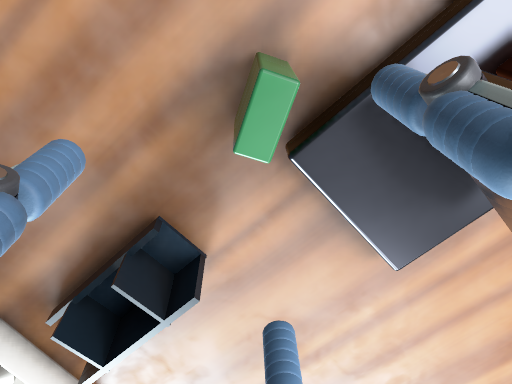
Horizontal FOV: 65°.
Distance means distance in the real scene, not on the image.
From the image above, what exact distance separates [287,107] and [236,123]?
0.154 ft

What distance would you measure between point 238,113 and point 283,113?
0.164 feet

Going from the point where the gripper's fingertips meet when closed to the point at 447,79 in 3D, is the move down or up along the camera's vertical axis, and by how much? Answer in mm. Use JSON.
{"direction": "up", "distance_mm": 34}

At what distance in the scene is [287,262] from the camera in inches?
12.89

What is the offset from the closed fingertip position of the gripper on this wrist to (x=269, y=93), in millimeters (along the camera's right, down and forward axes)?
(11, -55, 38)

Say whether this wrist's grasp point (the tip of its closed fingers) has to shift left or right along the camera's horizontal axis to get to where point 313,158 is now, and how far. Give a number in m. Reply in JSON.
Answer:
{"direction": "right", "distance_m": 0.041}

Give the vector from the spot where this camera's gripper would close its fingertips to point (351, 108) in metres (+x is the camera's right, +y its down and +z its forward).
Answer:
(0.063, -0.056, 0.079)

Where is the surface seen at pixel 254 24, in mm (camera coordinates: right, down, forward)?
(-1, -102, 245)

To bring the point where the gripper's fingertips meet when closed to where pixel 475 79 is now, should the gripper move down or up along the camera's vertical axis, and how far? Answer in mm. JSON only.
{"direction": "up", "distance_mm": 33}

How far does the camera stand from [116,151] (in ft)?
0.918

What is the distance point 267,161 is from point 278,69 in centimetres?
4.9

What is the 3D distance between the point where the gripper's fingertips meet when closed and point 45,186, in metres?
0.074

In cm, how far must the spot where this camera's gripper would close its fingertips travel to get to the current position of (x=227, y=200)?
13.4

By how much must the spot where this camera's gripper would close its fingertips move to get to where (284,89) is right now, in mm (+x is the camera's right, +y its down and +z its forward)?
(19, -57, 37)

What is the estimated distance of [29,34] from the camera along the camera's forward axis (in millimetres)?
244

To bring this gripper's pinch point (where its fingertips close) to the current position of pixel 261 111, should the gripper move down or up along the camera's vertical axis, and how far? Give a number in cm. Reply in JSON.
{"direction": "up", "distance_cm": 4.7}

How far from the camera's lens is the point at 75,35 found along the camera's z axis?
0.245 meters

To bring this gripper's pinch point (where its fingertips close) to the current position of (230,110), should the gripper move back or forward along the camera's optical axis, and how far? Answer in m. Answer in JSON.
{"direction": "forward", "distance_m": 0.102}

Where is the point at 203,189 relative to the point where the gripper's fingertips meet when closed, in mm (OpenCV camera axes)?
(-34, -7, 128)

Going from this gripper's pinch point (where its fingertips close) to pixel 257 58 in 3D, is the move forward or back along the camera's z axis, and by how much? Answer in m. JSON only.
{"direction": "forward", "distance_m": 0.065}
